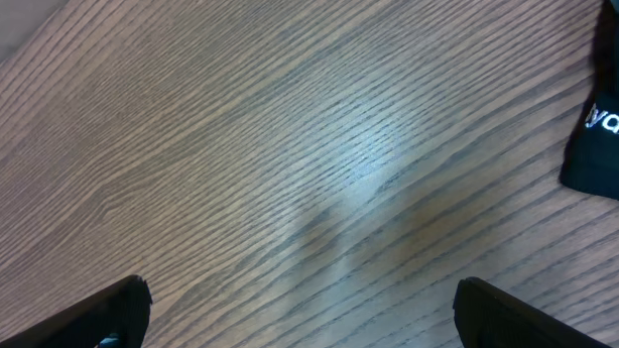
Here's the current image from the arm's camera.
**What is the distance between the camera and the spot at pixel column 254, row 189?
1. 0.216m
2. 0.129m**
1

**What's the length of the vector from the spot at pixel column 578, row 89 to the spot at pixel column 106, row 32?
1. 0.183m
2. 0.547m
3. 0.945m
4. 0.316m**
4

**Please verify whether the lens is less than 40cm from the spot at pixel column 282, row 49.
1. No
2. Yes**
2

